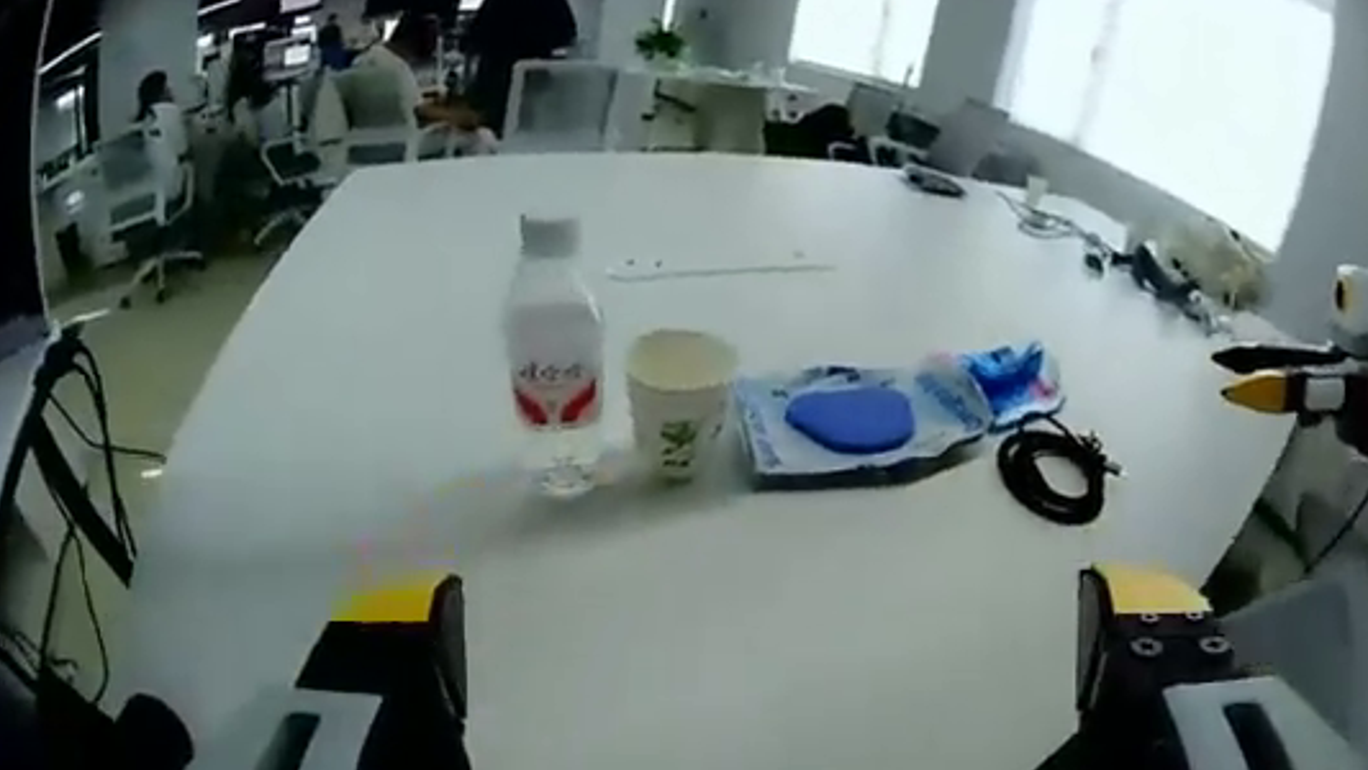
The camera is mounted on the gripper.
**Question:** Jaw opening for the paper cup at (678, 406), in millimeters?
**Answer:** about 60 mm

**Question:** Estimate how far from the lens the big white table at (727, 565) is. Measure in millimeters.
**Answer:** about 301 mm

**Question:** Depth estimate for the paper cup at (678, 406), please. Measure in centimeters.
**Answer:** about 31.2 cm

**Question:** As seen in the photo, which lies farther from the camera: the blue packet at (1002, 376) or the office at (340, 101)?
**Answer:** the office

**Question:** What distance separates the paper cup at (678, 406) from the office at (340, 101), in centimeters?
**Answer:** about 261.7 cm

